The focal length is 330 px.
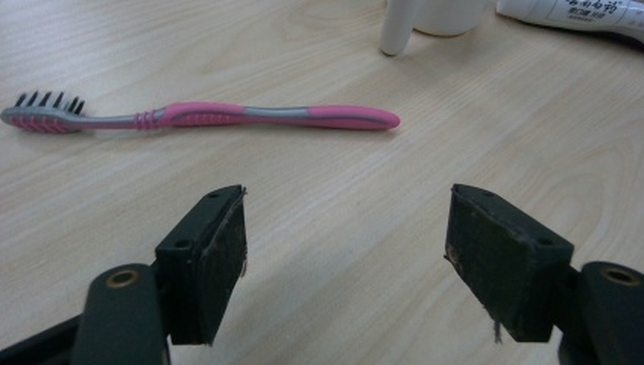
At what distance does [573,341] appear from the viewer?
61 millimetres

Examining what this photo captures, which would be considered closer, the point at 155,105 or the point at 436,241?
the point at 436,241

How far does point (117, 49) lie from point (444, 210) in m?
0.199

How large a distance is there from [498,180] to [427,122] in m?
0.049

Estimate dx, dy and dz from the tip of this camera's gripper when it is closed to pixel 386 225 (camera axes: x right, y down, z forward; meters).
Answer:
(0.019, 0.012, 0.035)

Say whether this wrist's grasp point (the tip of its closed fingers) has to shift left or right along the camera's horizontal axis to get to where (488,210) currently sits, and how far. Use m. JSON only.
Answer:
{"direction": "right", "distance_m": 0.032}

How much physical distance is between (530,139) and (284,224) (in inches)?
5.93

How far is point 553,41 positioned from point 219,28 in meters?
0.245

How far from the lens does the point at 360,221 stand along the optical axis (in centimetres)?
14.8

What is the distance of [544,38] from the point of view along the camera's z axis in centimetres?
24.9

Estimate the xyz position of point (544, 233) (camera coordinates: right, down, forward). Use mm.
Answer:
(48, 11, 70)

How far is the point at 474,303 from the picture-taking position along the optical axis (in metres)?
0.135

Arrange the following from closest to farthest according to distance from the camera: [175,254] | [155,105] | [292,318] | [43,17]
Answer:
[175,254]
[292,318]
[155,105]
[43,17]

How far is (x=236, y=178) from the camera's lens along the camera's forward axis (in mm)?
152

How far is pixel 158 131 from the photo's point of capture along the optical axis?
160mm

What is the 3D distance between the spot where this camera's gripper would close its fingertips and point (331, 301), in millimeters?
42

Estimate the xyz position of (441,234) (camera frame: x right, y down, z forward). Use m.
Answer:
(0.054, 0.024, 0.150)

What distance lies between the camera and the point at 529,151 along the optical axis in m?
0.184

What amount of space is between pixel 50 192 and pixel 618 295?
0.184 metres

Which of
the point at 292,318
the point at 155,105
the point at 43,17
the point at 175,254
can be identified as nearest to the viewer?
the point at 175,254

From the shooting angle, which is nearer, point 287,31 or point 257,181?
point 257,181

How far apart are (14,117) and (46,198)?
0.042m

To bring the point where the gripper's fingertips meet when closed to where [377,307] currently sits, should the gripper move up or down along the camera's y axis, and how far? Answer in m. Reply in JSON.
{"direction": "down", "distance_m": 0.042}

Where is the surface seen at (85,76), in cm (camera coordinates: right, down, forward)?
(-12.5, -5.6, 17.3)

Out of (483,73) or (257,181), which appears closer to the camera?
(257,181)

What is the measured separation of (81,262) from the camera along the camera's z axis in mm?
124

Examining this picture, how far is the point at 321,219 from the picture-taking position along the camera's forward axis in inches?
5.77
